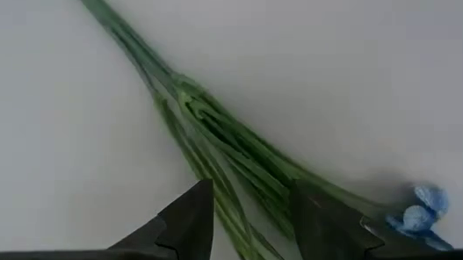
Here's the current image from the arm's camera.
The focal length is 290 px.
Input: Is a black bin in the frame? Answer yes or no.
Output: No
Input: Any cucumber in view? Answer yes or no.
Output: No
